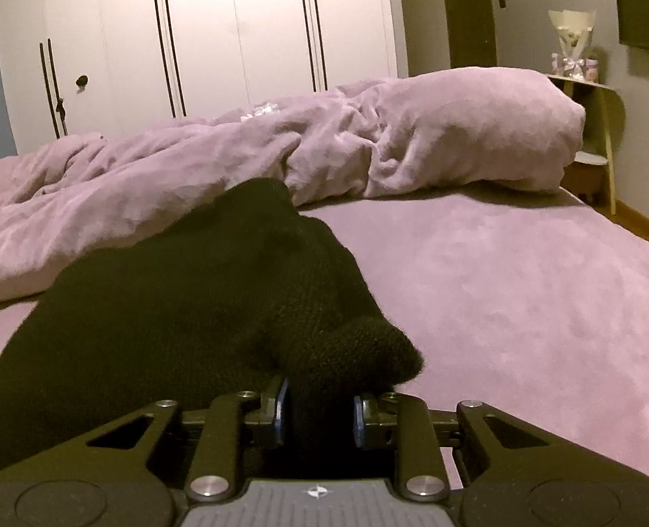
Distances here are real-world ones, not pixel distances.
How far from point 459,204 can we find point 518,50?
2.52 m

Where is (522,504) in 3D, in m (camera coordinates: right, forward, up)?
(0.033, 0.044, -0.039)

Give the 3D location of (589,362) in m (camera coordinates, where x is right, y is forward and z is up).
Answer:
(0.189, 0.202, -0.066)

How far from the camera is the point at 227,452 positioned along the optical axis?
6.4cm

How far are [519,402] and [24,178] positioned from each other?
3.415 ft

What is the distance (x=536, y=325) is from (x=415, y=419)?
0.22 metres

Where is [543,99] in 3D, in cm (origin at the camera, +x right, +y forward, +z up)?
(30.0, 40.1, 23.3)

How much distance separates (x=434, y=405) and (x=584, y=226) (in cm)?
34.7

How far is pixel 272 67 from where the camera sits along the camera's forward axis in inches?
68.86

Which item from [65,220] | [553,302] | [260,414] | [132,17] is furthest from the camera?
[132,17]

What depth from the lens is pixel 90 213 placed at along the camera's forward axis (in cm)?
42.5

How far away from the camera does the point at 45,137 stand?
1688 millimetres

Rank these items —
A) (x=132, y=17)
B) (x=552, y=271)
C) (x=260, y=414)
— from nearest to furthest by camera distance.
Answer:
(x=260, y=414) < (x=552, y=271) < (x=132, y=17)

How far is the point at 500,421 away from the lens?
77 mm

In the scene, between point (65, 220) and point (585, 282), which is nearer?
point (585, 282)

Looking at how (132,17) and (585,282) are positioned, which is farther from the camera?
(132,17)

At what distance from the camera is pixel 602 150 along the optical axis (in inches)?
58.35

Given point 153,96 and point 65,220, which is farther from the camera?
point 153,96

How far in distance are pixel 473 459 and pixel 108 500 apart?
0.07 m

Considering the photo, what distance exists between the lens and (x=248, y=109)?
1.11 m

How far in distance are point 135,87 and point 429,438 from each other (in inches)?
86.81

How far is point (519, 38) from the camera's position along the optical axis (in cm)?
198.2

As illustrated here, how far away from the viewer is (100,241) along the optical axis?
0.43m
